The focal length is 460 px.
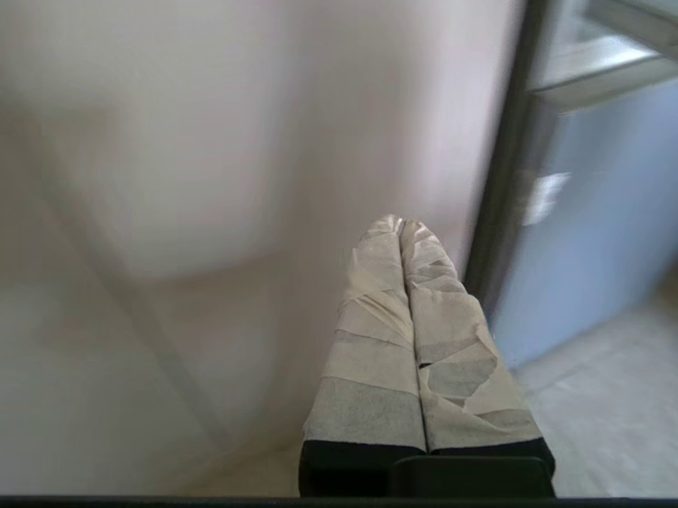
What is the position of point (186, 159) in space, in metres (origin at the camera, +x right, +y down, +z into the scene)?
(-0.155, -0.096, 0.479)

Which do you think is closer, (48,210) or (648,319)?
(48,210)

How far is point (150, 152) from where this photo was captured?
457mm

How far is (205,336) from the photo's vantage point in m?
0.685

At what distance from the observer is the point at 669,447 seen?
1.025 meters

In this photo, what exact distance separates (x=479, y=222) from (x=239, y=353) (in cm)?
45.9

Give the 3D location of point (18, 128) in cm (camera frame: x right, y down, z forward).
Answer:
(-26.5, -10.4, 39.5)

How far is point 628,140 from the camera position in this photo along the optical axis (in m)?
0.659

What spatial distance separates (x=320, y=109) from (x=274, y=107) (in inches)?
2.09

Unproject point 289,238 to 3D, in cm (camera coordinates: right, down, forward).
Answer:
(-6.6, -2.1, 62.0)

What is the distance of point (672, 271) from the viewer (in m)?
1.336

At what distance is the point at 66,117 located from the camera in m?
0.404

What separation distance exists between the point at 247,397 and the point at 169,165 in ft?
1.702

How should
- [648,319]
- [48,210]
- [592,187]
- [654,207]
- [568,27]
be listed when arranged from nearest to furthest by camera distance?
[48,210]
[568,27]
[592,187]
[654,207]
[648,319]

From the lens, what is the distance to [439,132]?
1.990ft

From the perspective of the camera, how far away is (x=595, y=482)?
0.987 meters

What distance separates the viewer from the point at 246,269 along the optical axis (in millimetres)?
626

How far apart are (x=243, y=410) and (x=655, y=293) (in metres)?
1.176

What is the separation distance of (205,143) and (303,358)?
1.580ft

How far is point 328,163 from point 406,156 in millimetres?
114

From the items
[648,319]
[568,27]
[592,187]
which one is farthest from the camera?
[648,319]

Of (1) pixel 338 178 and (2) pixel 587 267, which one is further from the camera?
(2) pixel 587 267

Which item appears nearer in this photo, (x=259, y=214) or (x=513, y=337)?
(x=259, y=214)
